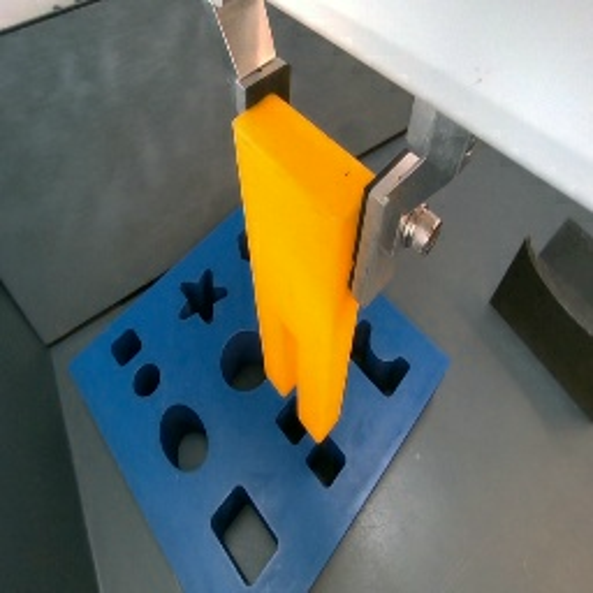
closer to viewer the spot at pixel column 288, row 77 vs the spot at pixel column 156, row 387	the spot at pixel column 288, row 77
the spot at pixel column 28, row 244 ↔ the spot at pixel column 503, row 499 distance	467 millimetres
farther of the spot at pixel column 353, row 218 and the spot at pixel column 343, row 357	the spot at pixel column 343, row 357
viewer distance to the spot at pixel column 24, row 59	335 millimetres
